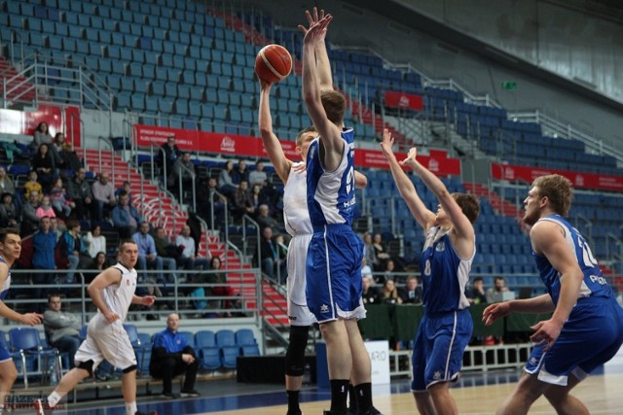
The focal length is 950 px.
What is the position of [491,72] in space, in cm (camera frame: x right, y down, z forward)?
(640, -482, 3381)

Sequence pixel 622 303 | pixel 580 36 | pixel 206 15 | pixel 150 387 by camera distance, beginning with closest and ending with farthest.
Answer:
pixel 150 387, pixel 622 303, pixel 206 15, pixel 580 36

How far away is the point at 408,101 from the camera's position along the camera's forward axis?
29000 mm

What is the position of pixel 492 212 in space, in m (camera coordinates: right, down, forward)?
(4.95, 0.13, 26.03)

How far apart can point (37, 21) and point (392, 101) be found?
36.7 ft

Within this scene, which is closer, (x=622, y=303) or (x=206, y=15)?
(x=622, y=303)

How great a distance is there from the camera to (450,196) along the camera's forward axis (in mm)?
5727

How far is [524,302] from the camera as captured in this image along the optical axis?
5578 mm

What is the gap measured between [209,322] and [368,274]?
2929mm

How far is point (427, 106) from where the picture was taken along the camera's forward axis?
2962 cm

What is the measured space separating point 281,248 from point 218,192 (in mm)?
1854

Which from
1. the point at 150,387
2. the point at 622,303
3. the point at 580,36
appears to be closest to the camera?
the point at 150,387

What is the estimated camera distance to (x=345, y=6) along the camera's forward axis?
1262 inches

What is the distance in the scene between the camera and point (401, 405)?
399 inches

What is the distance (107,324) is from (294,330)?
3.23 metres

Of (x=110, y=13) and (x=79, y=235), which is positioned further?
(x=110, y=13)

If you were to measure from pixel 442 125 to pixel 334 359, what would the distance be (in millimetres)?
24327

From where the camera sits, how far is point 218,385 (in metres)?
15.2

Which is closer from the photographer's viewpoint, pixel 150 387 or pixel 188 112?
pixel 150 387

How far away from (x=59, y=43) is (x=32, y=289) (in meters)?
8.53

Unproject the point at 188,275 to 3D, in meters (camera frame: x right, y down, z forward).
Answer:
(-2.21, 1.22, 17.03)

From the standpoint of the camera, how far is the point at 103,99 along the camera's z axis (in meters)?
21.3

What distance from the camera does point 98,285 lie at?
30.1ft
